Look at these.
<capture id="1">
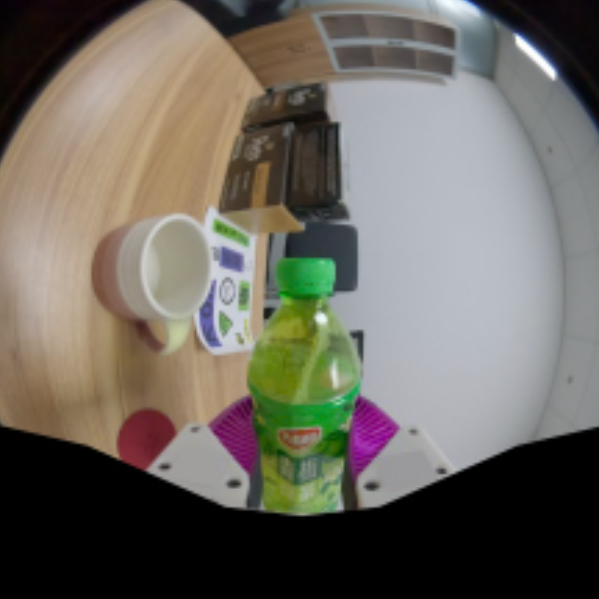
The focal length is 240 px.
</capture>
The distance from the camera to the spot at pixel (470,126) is 1.09 m.
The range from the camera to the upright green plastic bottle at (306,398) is 0.09 m.
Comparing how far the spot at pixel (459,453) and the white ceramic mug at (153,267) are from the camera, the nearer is the white ceramic mug at (153,267).
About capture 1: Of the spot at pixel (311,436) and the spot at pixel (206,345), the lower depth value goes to the spot at pixel (311,436).
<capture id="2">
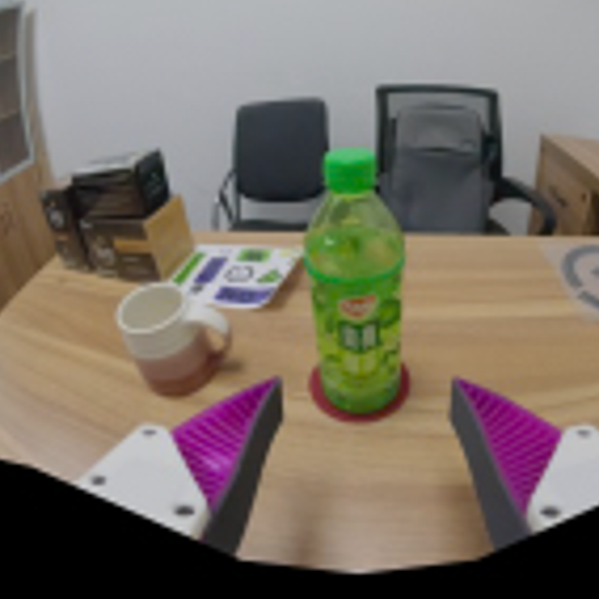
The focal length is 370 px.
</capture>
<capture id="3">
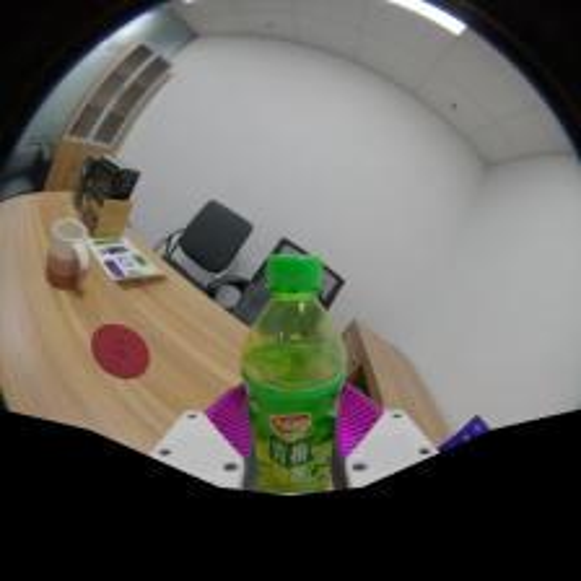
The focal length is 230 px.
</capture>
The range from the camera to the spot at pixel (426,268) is 1.38 m.
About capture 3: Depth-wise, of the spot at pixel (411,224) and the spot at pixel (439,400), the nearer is the spot at pixel (439,400).
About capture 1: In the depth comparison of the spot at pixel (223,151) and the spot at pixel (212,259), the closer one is the spot at pixel (212,259).
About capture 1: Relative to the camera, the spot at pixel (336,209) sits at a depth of 0.28 m.
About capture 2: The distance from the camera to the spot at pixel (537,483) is 0.07 m.
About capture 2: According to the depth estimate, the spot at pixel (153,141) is 1.59 m from the camera.
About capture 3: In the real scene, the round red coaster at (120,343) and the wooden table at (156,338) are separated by 0.07 m, point to point.
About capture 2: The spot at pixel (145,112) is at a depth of 1.51 m.
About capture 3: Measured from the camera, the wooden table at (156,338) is 0.28 m away.
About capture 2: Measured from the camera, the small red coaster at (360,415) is 0.29 m away.
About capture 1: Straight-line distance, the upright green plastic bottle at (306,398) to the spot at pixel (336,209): 0.24 m.
